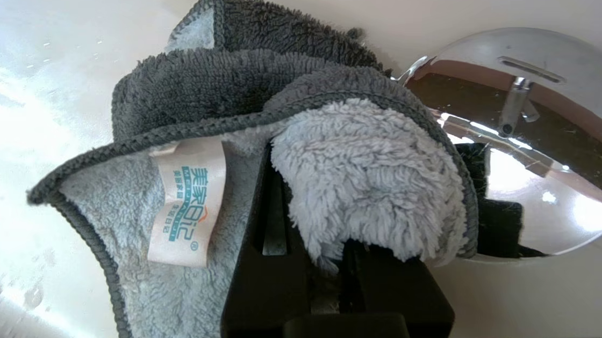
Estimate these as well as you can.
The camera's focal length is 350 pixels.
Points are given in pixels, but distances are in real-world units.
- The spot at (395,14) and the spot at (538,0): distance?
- Approximately 4.9 cm.
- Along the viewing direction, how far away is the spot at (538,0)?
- Approximately 12.3 cm.
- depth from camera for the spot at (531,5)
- Looks like 12.3 cm.
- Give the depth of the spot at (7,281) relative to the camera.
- Estimated at 13.7 cm.
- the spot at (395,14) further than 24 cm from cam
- No.
